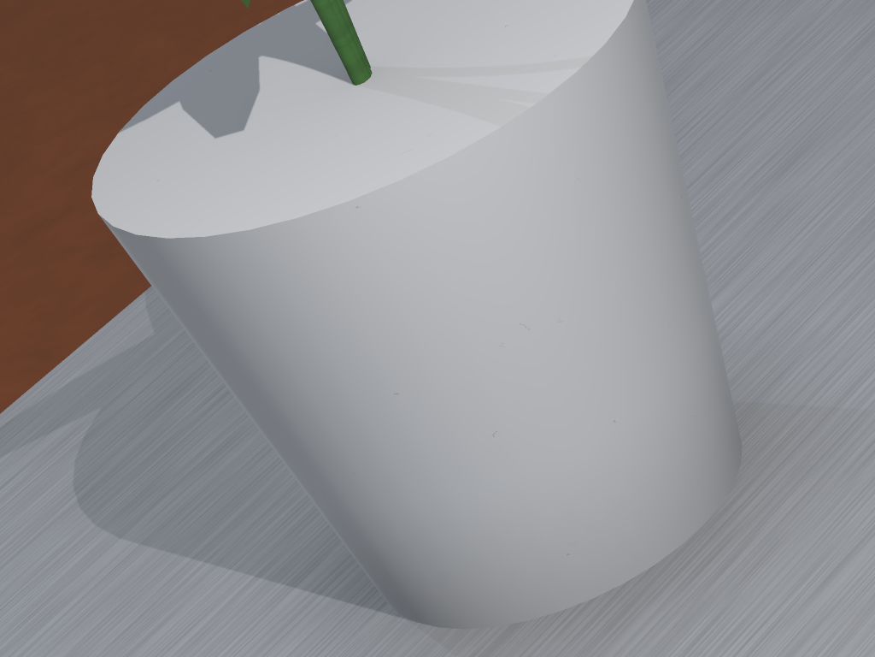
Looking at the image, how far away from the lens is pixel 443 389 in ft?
2.46

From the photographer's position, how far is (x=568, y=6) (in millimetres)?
765

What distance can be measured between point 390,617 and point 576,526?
0.06 m

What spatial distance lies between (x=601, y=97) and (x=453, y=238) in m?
0.04

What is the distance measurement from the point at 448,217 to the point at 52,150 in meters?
3.03

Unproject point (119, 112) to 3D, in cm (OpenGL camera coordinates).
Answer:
(-34.6, 23.4, -374.7)

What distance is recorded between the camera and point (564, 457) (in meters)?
0.76

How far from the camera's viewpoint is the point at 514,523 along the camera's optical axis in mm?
771

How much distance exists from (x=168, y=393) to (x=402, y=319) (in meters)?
0.25

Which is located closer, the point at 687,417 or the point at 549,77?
the point at 549,77

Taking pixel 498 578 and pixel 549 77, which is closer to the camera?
pixel 549 77

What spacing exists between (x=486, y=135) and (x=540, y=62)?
3.1cm

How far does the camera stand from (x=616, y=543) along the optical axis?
0.78 meters

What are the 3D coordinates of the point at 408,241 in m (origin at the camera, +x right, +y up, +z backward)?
(-0.006, 0.018, -0.726)

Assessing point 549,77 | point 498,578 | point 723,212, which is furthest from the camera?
point 723,212

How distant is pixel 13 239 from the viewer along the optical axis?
3540mm

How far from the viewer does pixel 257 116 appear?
78.3 cm

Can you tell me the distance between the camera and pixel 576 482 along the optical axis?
768mm

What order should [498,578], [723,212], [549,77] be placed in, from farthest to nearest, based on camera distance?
[723,212], [498,578], [549,77]

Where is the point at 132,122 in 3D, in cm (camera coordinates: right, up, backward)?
(-7.2, 4.8, -81.2)

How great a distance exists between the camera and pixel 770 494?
794mm
